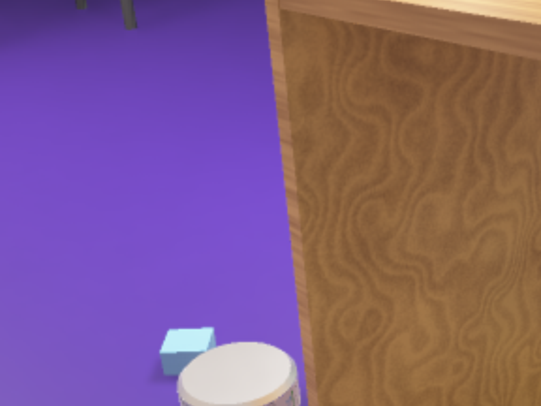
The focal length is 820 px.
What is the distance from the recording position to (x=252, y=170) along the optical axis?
1.055 metres

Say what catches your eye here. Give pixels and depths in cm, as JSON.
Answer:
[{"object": "can", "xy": [239, 393], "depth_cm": 55.3}, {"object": "block", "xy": [185, 348], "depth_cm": 64.0}]

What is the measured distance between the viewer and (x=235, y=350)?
23.77 inches

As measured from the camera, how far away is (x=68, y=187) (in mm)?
1062

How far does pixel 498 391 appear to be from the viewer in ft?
1.648

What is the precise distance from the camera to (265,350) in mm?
599

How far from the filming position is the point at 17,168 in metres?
1.147
